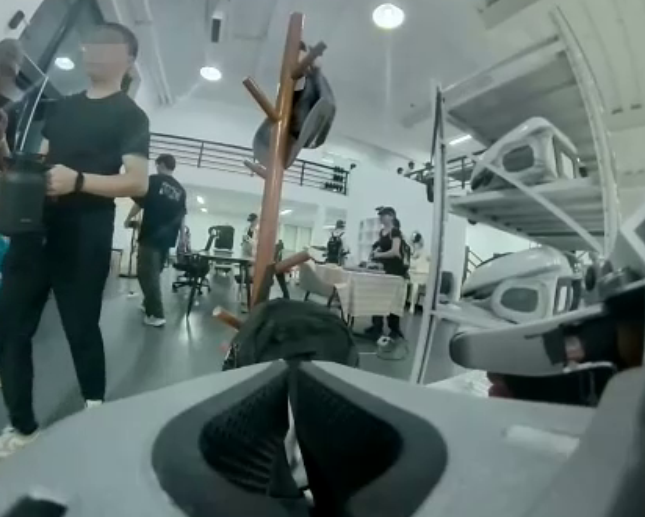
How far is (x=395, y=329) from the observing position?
2.634 metres

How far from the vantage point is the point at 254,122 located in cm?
547.1

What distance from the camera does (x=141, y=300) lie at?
98.13 inches

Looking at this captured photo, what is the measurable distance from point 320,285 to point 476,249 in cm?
384.9

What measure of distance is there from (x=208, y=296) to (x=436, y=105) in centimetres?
359.0

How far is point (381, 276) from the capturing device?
2187mm

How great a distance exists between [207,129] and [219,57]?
1.868 meters

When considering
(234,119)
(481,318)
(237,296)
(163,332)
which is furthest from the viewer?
(234,119)

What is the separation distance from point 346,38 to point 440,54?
183.8 centimetres

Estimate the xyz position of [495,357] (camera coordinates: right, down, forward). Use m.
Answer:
(0.108, 0.061, 0.127)

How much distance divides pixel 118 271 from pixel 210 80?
184.87 inches

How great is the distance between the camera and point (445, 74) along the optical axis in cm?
395.3

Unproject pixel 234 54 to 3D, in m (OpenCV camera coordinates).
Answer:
(-1.681, -4.178, 3.630)

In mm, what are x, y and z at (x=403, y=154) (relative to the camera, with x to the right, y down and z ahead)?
(2356, -2943, 6337)

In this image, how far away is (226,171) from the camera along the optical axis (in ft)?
17.706

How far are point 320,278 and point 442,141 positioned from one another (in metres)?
1.692

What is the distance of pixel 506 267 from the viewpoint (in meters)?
0.696

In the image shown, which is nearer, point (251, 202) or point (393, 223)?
point (393, 223)

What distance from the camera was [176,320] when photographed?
2171mm

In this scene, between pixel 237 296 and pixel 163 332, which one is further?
pixel 237 296

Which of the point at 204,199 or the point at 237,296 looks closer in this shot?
the point at 237,296

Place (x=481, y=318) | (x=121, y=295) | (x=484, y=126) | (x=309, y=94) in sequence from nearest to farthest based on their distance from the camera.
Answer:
(x=309, y=94), (x=481, y=318), (x=484, y=126), (x=121, y=295)

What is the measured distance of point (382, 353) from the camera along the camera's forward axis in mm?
2255
